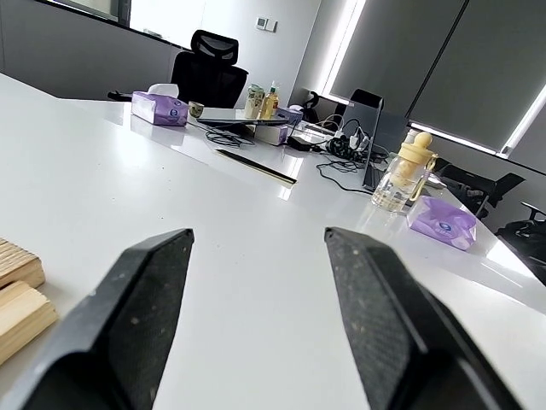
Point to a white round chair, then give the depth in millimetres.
White round chair not visible
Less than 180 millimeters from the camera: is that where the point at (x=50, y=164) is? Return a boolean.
False
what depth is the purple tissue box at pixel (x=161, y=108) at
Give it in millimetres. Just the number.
684
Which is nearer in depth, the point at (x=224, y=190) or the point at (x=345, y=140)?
point at (x=224, y=190)
